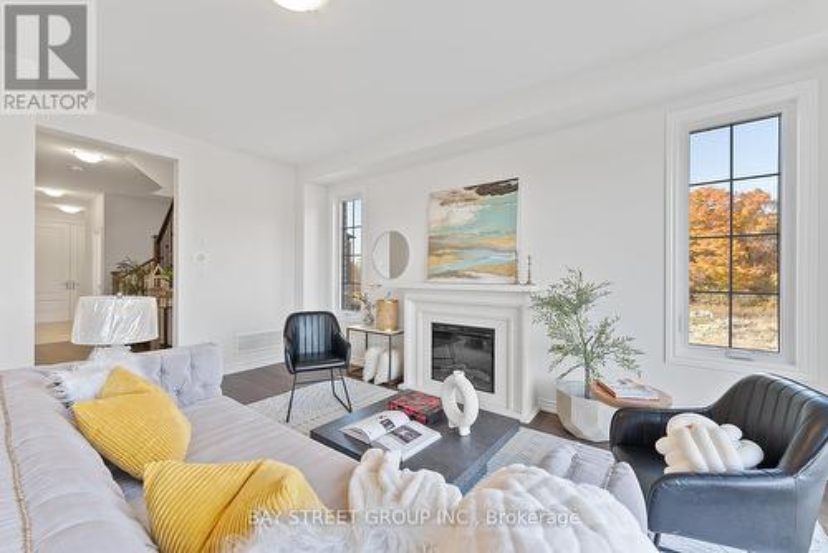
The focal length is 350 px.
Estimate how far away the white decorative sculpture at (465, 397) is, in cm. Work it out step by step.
Endpoints: (453, 371), (469, 434)
True span ≈ 33.2 cm
Span in pixels = √((469 − 453)² + (434 − 371)²) = 65 px
Distance from the camera = focal length × true span ÷ span in pixels = 350 × 33.2 ÷ 65 = 178.8 cm
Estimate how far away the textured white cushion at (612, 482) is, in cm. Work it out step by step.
Endpoints: (538, 463), (648, 531)
True span ≈ 37.6 cm
Span in pixels = √((648 − 538)² + (531 − 463)²) = 129 px
Distance from the camera = focal length × true span ÷ span in pixels = 350 × 37.6 ÷ 129 = 102.0 cm
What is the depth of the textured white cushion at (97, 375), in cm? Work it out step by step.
Endpoints: (53, 391), (138, 362)
True span ≈ 35.8 cm
Span in pixels = √((138 − 53)² + (391 − 362)²) = 90 px
Distance from the camera = focal length × true span ÷ span in pixels = 350 × 35.8 ÷ 90 = 139.2 cm
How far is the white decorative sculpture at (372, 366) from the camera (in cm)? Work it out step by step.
Endpoints: (376, 345), (365, 381)
True span ≈ 41.4 cm
Span in pixels = √((376 − 365)² + (381 − 345)²) = 38 px
Distance from the camera = focal length × true span ÷ span in pixels = 350 × 41.4 ÷ 38 = 381.3 cm
